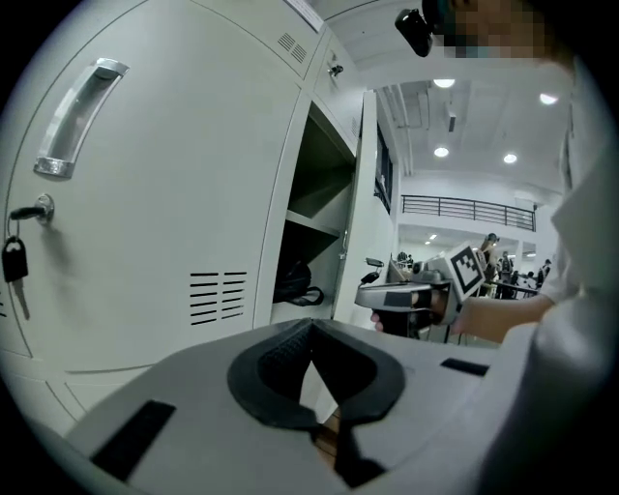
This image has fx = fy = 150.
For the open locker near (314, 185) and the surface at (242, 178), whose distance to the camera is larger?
Probably the open locker near (314, 185).
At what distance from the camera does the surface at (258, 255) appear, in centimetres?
It's 18.5cm away.
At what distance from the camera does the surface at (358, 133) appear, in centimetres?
Roughly 38.5cm from the viewpoint.
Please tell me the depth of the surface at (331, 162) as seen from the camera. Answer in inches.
Depth: 17.7in.
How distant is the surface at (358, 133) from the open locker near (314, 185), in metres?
Roughly 0.243m.
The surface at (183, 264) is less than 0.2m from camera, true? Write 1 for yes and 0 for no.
1
